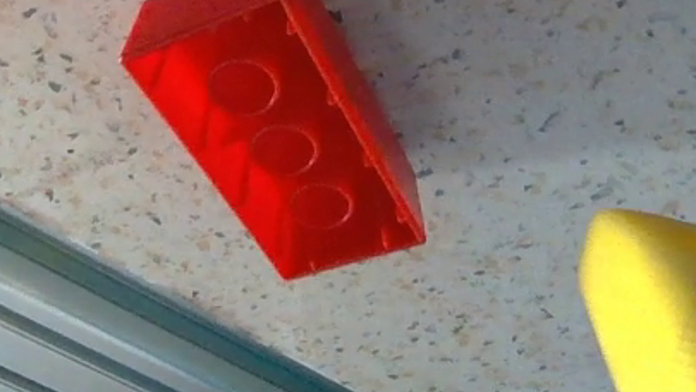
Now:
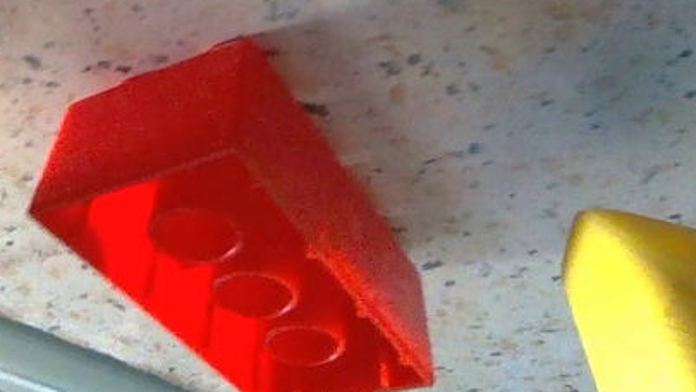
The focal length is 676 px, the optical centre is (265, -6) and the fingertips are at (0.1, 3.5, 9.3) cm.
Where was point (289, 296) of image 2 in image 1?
[312, 151]
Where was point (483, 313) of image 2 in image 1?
[468, 226]
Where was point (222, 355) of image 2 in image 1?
[254, 216]
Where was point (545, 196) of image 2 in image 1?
[514, 102]
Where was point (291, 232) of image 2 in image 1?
[317, 81]
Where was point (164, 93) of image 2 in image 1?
out of view
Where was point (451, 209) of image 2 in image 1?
[439, 114]
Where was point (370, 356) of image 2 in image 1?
[373, 220]
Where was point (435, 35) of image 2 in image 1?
out of view
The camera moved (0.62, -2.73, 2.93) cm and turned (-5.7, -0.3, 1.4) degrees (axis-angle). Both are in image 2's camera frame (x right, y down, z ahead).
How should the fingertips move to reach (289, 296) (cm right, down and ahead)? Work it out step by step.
Match in image 1: (312, 151)
Lens distortion: small
Without the rotation = (312, 151) rotated by (5.7, 0.3, -1.4) degrees = (318, 80)
Shift in y = 80 - 296 = -216 px
Pixels from centre = 80 - (-6) = 86 px
Depth = (focal length * move down - pixels from centre * move ahead) / shift = (676 * (-2.73) - 86 * 2.93) / (-216) = (-1845.48 - 251.98) / (-216) = -2097.46 / (-216) = 9.7 cm
Right of the camera = (x - centre x) * depth / focal length = (289 - 265) * 9.7 / 676 = 0.3 cm
Down from the camera = (y - centre y) * depth / focal length = (296 - (-6)) * 9.7 / 676 = 4.3 cm
From the fingertips = (right, down, depth) - fingertips = (0.3, 4.3, 9.7) - (0.1, 3.5, 9.3) = (0.2, 0.8, 0.4) cm
Between the fingers? maybe
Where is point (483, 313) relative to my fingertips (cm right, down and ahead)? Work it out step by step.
Match in image 1: (468, 226)
Lens distortion: small
Without the rotation = (468, 226) rotated by (5.7, 0.3, -1.4) degrees = (471, 149)
Shift in y = 149 - 313 = -164 px
Pixels from centre = 149 - (-6) = 155 px
Depth = (focal length * move down - pixels from centre * move ahead) / shift = (676 * (-2.73) - 155 * 2.93) / (-164) = (-1845.48 - 454.15) / (-164) = -2299.63 / (-164) = 14.0 cm
Right of the camera = (x - centre x) * depth / focal length = (483 - 265) * 14.0 / 676 = 4.5 cm
Down from the camera = (y - centre y) * depth / focal length = (313 - (-6)) * 14.0 / 676 = 6.6 cm
From the fingertips = (right, down, depth) - fingertips = (4.5, 6.6, 14.0) - (0.1, 3.5, 9.3) = (4.4, 3.1, 4.7) cm
Between the fingers? no
